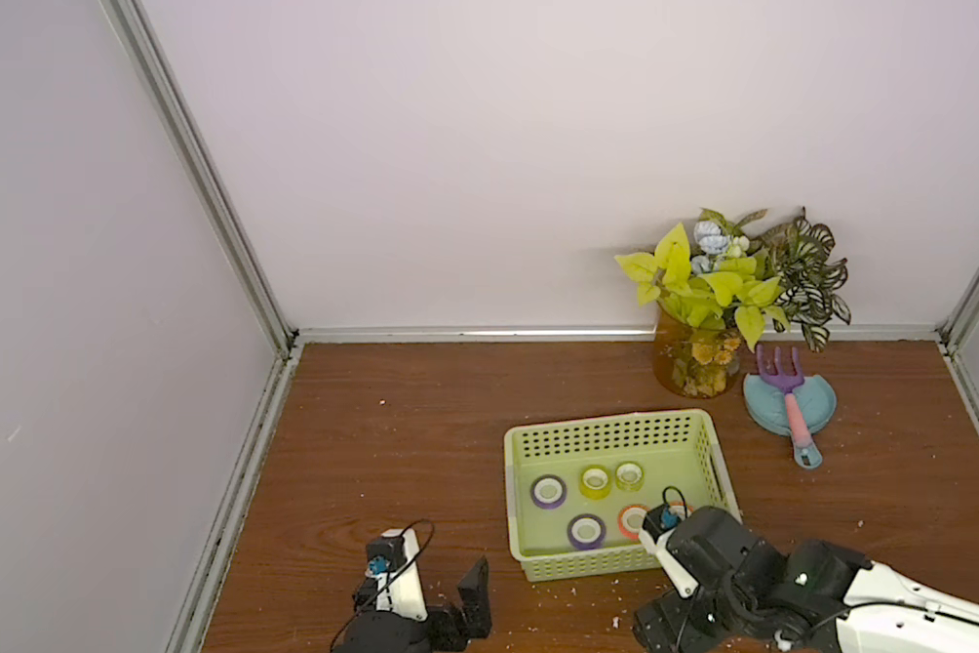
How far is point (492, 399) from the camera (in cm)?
114.7
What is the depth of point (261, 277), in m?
1.166
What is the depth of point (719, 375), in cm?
112.7
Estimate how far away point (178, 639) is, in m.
0.952
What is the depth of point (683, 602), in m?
0.710
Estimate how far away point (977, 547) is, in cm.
97.6
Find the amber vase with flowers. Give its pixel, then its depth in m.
(713, 285), 0.931 m
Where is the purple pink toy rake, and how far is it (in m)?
(790, 378), 1.166 m
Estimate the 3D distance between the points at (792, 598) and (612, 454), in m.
0.516
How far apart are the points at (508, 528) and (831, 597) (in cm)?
45.9
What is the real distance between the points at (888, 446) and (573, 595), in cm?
54.2
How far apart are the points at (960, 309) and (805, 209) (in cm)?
37.7
